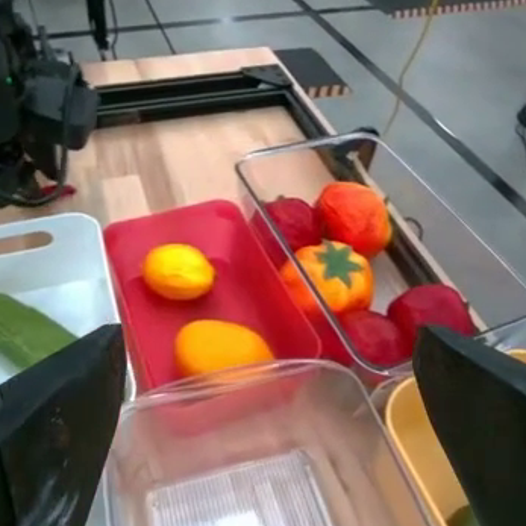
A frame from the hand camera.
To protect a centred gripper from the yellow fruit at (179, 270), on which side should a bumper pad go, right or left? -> Left
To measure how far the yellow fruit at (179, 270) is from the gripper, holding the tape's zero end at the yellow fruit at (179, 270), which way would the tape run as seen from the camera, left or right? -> Right
